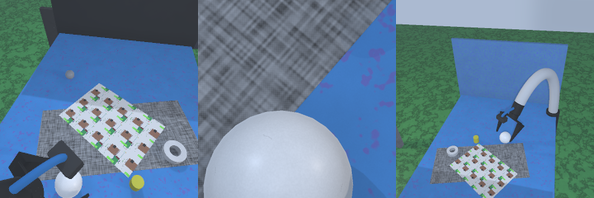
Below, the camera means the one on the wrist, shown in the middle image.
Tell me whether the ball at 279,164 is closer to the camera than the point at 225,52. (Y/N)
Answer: Y
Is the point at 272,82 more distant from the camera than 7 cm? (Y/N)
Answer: Y
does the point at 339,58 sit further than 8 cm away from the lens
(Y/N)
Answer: Y
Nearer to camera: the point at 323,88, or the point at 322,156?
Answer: the point at 322,156
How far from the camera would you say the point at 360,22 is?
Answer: 18.4 cm
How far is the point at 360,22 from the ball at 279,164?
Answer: 11.4 cm
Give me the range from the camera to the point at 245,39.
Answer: 18.2 cm
